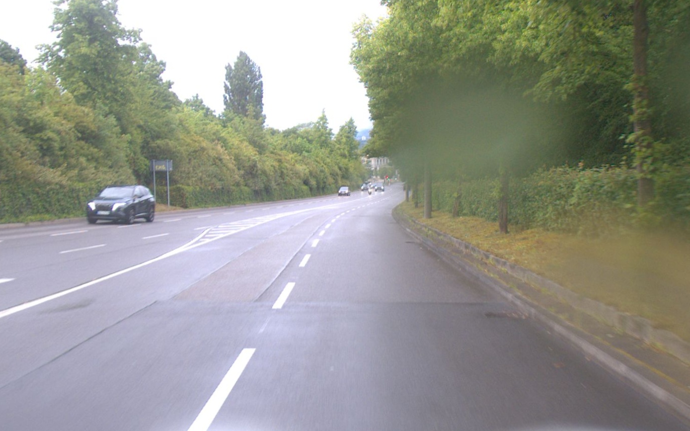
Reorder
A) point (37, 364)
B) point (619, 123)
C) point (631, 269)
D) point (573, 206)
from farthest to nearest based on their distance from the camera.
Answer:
1. point (619, 123)
2. point (573, 206)
3. point (631, 269)
4. point (37, 364)

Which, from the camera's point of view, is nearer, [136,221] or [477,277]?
[477,277]

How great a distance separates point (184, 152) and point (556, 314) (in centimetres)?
4855

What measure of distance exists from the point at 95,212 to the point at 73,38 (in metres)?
19.5

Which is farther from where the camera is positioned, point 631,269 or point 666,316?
point 631,269

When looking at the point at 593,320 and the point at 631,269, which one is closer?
the point at 593,320

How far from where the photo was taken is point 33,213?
3382 centimetres

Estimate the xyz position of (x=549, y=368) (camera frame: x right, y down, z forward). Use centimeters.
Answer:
(184, 131, 728)

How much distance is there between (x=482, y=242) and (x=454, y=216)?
11.7 metres

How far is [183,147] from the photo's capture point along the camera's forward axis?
193ft

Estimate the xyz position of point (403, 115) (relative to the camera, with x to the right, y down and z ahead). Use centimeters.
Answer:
(275, -445, 3776)

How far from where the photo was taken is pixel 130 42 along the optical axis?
51312 millimetres

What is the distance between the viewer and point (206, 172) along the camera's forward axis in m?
64.3

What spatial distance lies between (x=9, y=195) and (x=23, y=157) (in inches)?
133

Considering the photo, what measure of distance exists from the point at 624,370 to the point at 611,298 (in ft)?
7.96

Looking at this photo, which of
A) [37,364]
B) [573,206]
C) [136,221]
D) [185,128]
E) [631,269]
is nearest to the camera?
[37,364]

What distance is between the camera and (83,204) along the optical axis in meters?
38.7

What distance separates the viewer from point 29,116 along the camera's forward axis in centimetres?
3676

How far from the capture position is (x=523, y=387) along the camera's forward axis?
6557 mm

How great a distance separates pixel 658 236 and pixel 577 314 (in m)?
1.96

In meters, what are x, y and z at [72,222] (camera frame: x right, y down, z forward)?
(-12.00, 0.28, 36.34)

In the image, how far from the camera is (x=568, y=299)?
10.3m

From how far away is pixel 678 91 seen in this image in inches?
759
